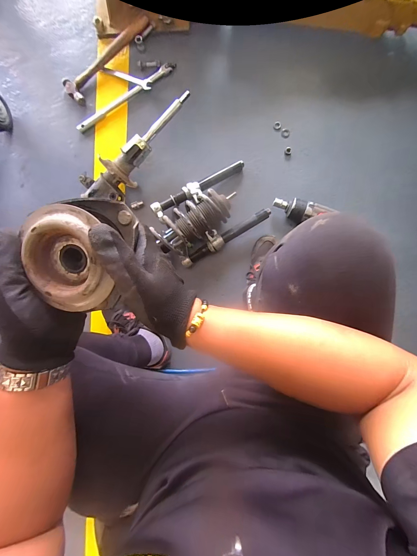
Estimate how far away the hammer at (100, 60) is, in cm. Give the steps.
Opposite edges: (144, 16), (74, 100)
Actual size across the view: about 34.6 cm
Apparent size = sqrt((144 - 74)^2 + (100 - 16)^2) = 109 px
Focal length: about 240 px
Depth = focal length * actual size / apparent size = 240 * 34.6 / 109 = 76.2 cm
